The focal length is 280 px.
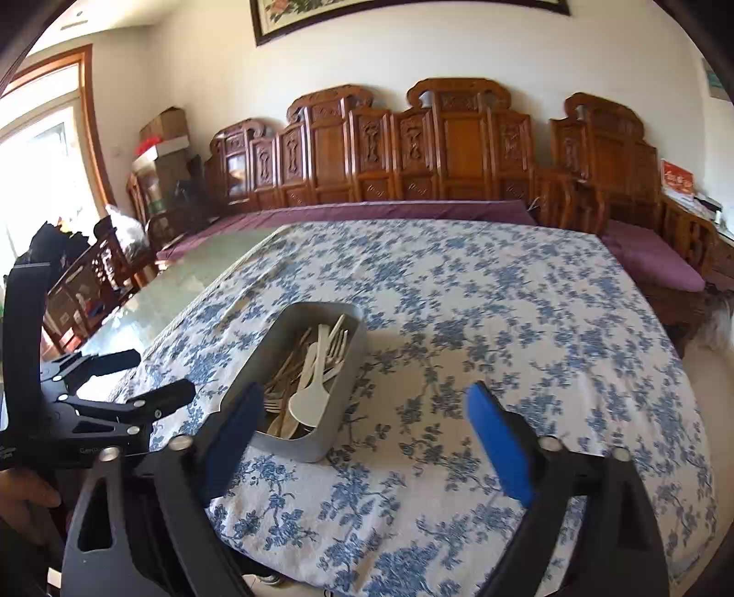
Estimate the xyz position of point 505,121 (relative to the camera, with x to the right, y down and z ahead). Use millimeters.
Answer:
(665, -898, 1000)

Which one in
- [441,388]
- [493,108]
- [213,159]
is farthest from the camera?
[213,159]

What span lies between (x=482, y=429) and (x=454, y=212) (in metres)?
1.148

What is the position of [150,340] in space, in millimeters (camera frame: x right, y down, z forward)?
(-469, 65, 483)

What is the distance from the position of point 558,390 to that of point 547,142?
135.0cm

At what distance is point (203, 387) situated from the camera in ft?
1.163

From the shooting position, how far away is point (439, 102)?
1072mm

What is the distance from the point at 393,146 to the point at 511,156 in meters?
0.592

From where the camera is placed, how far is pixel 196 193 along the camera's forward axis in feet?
5.420

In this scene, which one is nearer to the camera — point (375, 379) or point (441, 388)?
point (441, 388)

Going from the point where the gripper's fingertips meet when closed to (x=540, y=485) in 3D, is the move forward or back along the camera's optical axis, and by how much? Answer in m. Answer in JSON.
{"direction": "back", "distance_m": 0.075}

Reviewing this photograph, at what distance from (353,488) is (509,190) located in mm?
1368

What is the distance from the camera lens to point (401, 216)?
1.132 metres

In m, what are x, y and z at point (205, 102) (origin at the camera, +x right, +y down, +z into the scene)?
(-1.173, -1.519, 1.399)

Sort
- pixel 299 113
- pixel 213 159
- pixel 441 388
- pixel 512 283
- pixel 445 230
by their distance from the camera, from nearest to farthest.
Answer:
1. pixel 441 388
2. pixel 512 283
3. pixel 445 230
4. pixel 299 113
5. pixel 213 159

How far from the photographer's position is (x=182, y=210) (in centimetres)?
155.9

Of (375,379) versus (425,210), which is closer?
(375,379)

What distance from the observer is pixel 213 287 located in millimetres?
616

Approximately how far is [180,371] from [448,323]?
443 mm

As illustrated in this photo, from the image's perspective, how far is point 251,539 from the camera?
18.9 centimetres

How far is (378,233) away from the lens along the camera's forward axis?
28.32 inches

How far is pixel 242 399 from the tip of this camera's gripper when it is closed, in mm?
59

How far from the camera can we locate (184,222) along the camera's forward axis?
159.8cm

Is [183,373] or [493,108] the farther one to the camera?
[493,108]

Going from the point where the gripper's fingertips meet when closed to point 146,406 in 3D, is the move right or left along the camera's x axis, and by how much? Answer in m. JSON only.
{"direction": "left", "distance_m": 0.124}

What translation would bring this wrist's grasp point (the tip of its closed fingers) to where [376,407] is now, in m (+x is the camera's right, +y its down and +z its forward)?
(0.011, 0.075, 0.181)

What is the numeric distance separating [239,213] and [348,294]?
160.6 cm
